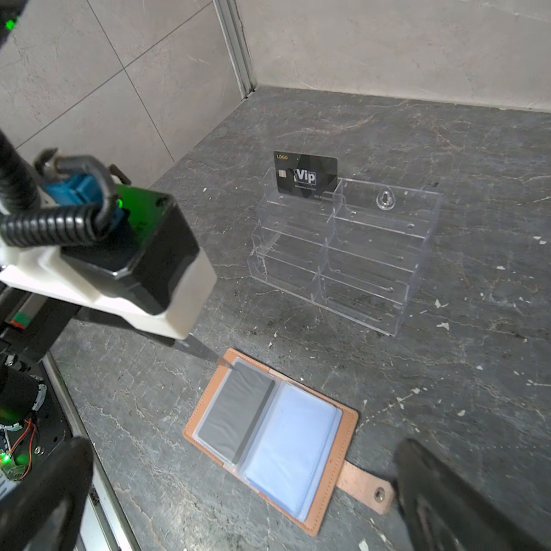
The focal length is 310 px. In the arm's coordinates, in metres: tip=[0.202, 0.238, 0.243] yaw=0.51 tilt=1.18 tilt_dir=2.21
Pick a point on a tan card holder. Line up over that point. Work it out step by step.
Tan card holder: pixel (372, 490)
Going straight down, the gripper lands at: (325, 512)
Offset right in the picture: about 0.041 m
Offset up in the picture: about 0.012 m
Picture right, in the arm's axes = (cos(yaw), sin(yaw)) = (cos(0.51), sin(0.51)) = (0.873, 0.488)
Picture up, in the arm's axes = (-sin(yaw), cos(yaw)) = (-0.488, 0.873)
Move = offset right * picture right + offset up * picture up = 0.041 * (0.873, 0.488) + 0.012 * (-0.488, 0.873) = (0.030, 0.030) m
New position = tip + move = (0.202, 0.238) + (0.030, 0.030) = (0.232, 0.268) m
Length of the move = sqrt(0.030^2 + 0.030^2) = 0.042 m
Lined up to begin with (within 0.02 m)? 0.042 >= 0.02, so no
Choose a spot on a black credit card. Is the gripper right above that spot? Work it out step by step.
Black credit card: pixel (305, 173)
Going straight down, the gripper lands at: (325, 512)
Offset right in the picture: about 0.041 m, after correcting for the viewing angle (in raw pixels, the point is left of the landing spot)
Offset up in the picture: about 0.300 m
Picture right, in the arm's axes = (cos(yaw), sin(yaw)) = (cos(0.51), sin(0.51)) = (0.873, 0.488)
Picture up, in the arm's axes = (-sin(yaw), cos(yaw)) = (-0.488, 0.873)
Move = offset right * picture right + offset up * picture up = 0.041 * (0.873, 0.488) + 0.300 * (-0.488, 0.873) = (-0.111, 0.282) m
New position = tip + move = (0.202, 0.238) + (-0.111, 0.282) = (0.091, 0.520) m
Length of the move = sqrt((-0.111)^2 + 0.282^2) = 0.303 m
Lined up (within 0.02 m)? 0.303 >= 0.02, so no
